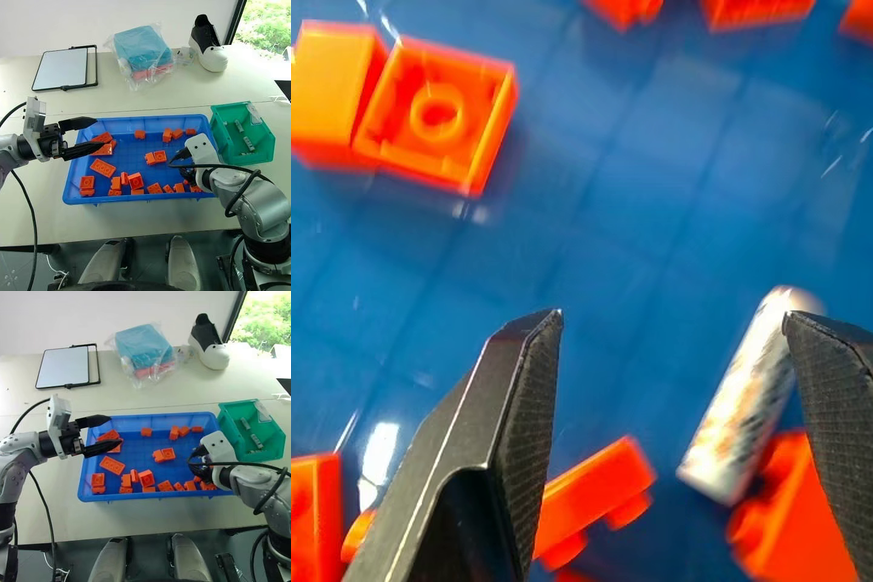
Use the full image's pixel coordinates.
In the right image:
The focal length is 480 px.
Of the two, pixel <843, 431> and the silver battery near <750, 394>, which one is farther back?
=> It's the silver battery near <750, 394>.
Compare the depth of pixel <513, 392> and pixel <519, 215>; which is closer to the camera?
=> It's pixel <513, 392>.
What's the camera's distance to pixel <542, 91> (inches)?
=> Somewhere near 6.1 inches.
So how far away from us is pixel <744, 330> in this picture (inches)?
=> It's about 5.3 inches away.
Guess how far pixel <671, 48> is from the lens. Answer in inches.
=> Somewhere near 6.3 inches.
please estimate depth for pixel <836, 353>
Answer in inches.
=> Approximately 3.2 inches.
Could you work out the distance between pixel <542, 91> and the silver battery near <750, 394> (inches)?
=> Best guess: 4.4 inches.
